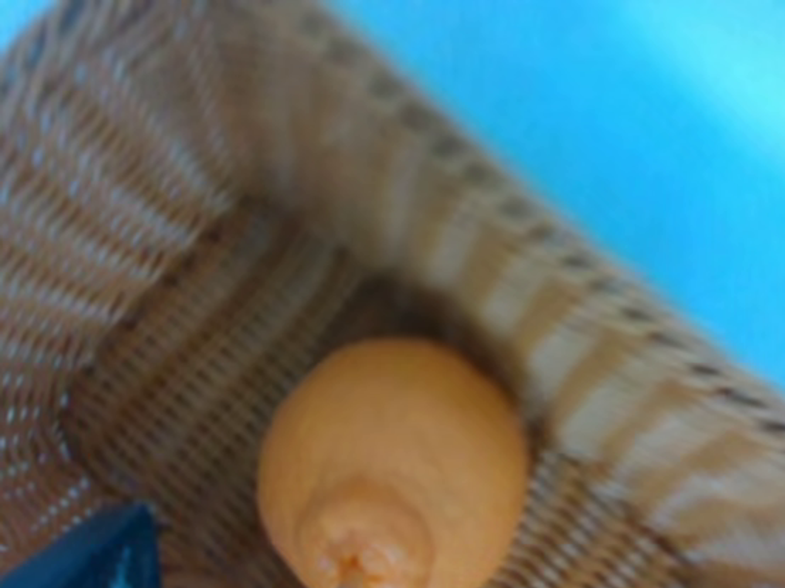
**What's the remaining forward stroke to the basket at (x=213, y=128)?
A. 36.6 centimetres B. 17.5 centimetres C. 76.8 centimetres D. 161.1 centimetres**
B.

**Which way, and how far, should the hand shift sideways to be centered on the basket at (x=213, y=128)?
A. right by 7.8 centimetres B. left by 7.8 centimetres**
B.

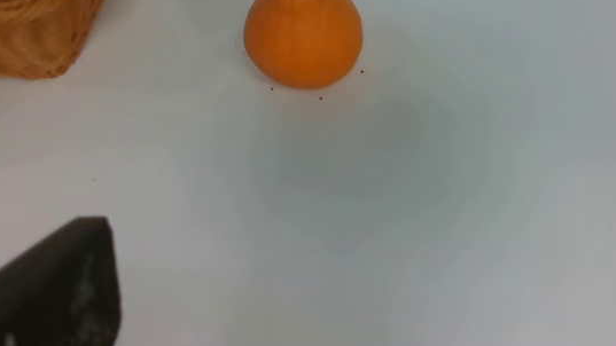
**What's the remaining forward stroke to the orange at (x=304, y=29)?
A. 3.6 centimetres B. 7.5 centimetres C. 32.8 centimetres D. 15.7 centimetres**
C.

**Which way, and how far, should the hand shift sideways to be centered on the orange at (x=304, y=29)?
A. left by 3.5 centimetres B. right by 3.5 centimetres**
A.

